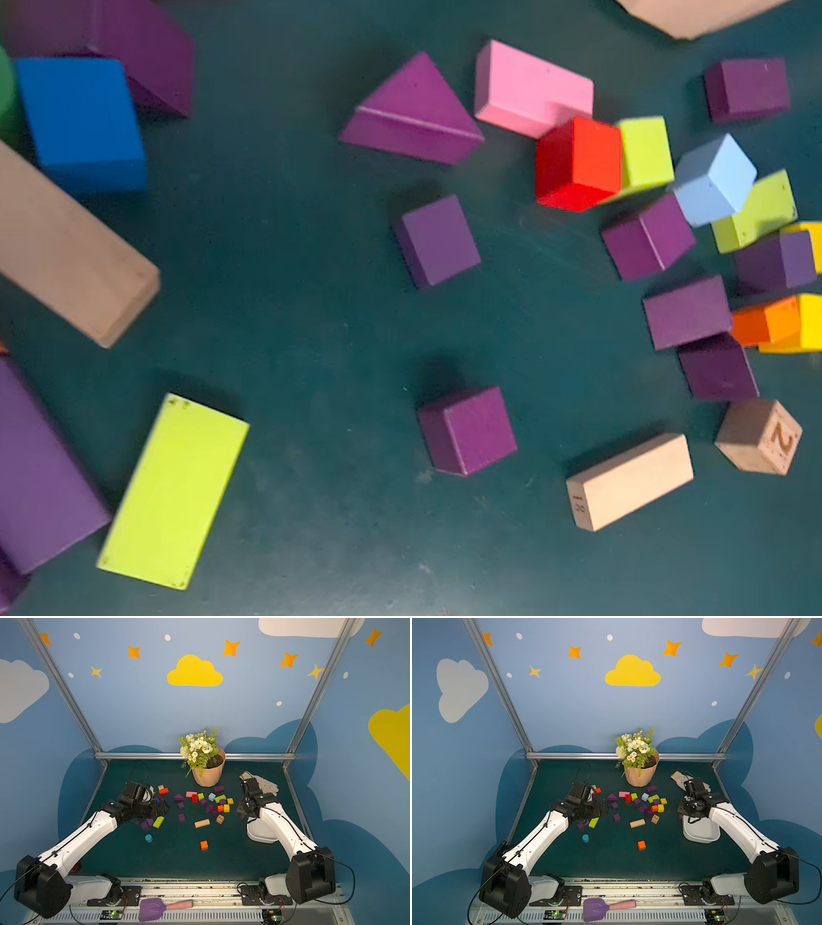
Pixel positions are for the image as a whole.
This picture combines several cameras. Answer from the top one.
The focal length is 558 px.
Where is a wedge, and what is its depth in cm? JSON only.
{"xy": [411, 115], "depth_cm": 22.3}
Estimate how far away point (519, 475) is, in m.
0.28
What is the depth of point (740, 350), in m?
0.29
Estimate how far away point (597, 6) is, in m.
0.30
